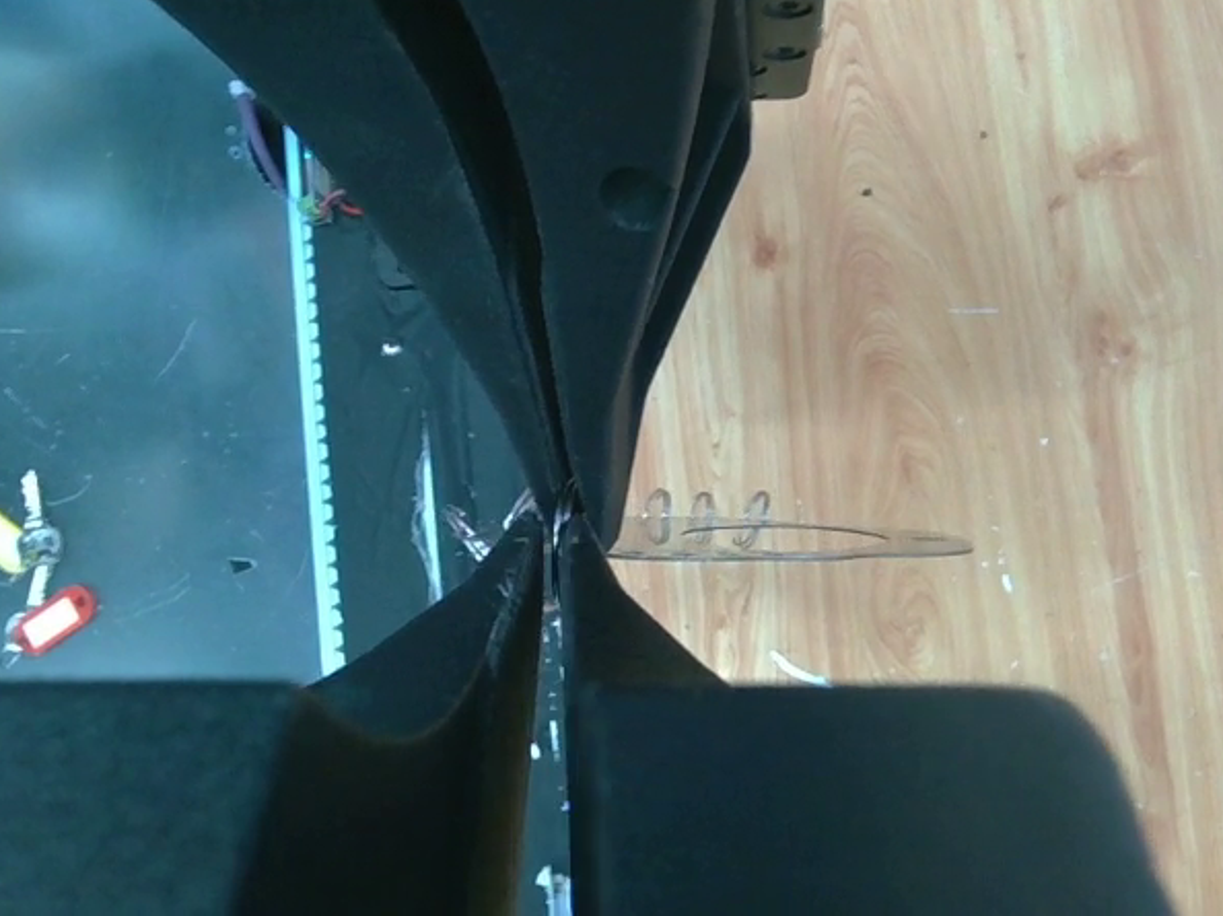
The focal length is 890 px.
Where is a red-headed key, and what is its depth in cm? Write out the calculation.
Location: (58, 618)
Edges: (19, 644), (92, 594)
Size in the image = sqrt((92 - 19)^2 + (644 - 594)^2) = 88 px
True size ≈ 4.9 cm
Distance = focal length * true size / size in the image = 890 * 4.9 / 88 = 49.6 cm
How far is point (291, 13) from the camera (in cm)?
7.3
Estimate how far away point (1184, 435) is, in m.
0.414
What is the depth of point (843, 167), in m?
0.444
